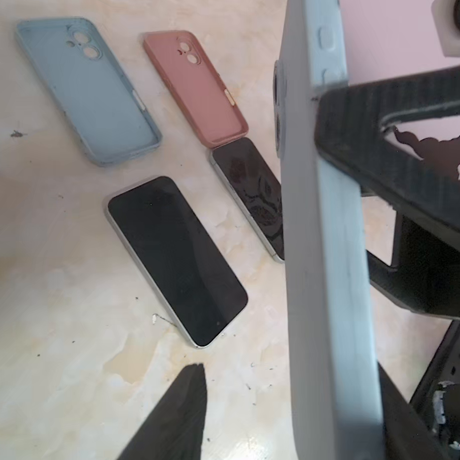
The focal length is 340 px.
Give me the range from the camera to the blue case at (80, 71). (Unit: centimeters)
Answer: About 33.2 centimeters.
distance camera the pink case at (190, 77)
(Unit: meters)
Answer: That's 0.420 meters.
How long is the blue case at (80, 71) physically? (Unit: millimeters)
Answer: Roughly 156 millimeters.
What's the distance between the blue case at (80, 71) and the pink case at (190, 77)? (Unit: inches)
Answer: 4.9 inches or so.
